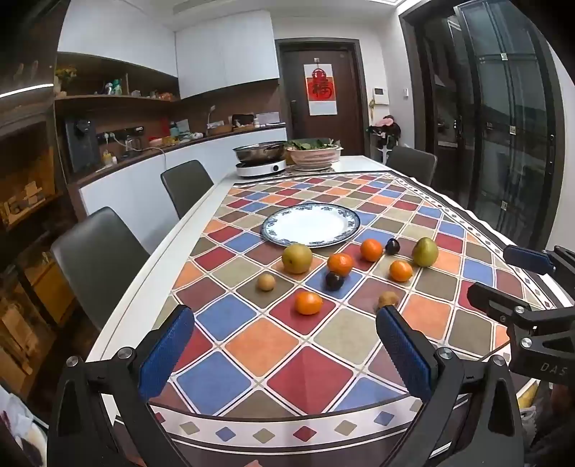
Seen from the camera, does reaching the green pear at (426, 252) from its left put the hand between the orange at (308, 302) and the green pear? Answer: yes
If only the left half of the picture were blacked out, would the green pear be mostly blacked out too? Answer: no
